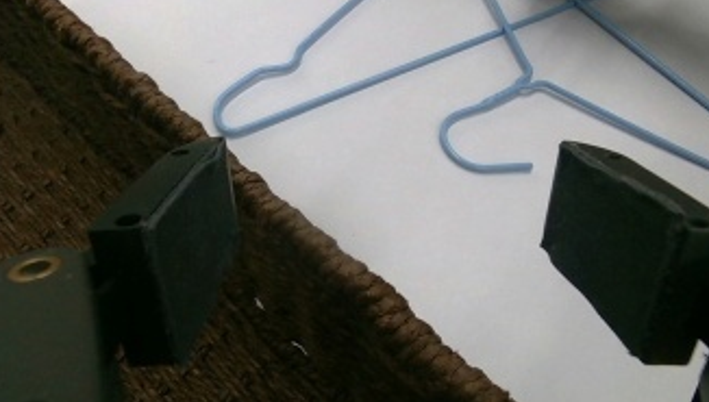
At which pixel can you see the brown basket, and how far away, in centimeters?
(340, 313), 12.9 centimeters

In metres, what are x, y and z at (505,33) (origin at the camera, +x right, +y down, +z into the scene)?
(0.117, -0.129, 0.364)

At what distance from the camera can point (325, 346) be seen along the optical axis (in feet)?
0.547

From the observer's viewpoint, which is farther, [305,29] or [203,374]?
[305,29]

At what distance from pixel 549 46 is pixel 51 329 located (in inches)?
14.91

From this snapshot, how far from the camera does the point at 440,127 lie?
30.6cm

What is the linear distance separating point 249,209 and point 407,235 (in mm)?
143

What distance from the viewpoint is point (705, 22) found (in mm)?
392

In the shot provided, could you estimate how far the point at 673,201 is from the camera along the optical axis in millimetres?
79

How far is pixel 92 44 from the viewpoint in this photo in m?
0.150

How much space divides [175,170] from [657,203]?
8.7 centimetres

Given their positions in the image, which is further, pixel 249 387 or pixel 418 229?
pixel 418 229

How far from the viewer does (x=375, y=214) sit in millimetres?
266

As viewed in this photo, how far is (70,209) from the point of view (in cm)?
24.5

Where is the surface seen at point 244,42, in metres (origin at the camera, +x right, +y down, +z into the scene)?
(-0.076, -0.110, 0.334)

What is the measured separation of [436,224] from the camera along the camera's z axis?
266 mm

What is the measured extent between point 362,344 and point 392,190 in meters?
0.155

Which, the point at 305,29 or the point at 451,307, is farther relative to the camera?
the point at 305,29
